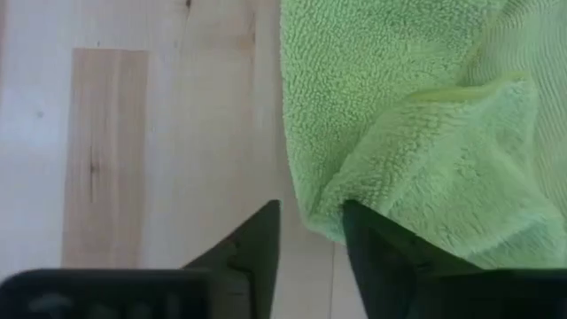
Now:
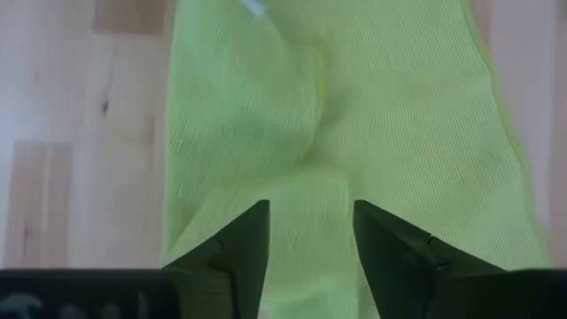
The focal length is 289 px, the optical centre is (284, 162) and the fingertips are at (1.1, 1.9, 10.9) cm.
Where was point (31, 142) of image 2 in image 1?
[93, 49]
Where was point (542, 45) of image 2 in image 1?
out of view
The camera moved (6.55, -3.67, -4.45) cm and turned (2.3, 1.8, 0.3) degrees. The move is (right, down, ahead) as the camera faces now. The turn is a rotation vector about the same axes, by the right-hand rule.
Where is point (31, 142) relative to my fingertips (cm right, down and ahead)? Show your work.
In image 1: (93, 49)
Lens distortion: small
Corrected for the turn = (93, 49) rotated by (-2.3, -1.8, -0.3) degrees = (82, 61)
Shift in y = 61 - 142 = -81 px
Pixels from centre = 61 - 162 = -101 px
Depth = (focal length * move down - pixels from centre * move ahead) / shift = (289 * (-3.67) - (-101) * (-4.45)) / (-81) = (-1060.63 - 449.45) / (-81) = -1510.08 / (-81) = 18.6 cm
Right of the camera: about -16.5 cm
Down from the camera: about -1.3 cm
From the fingertips = (right, down, depth) - fingertips = (-16.5, -1.3, 18.6) - (1.1, 1.9, 10.9) = (-17.6, -3.2, 7.7) cm
Between the fingers? no
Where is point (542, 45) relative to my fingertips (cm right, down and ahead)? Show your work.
In image 1: out of view, so can't triangulate
Estimated depth: about 19.3 cm
Right of the camera: about 17.4 cm
Down from the camera: about -7.9 cm
From the fingertips = (right, down, depth) - fingertips = (17.4, -7.9, 19.3) - (1.1, 1.9, 10.9) = (16.3, -9.8, 8.4) cm
Between the fingers? no
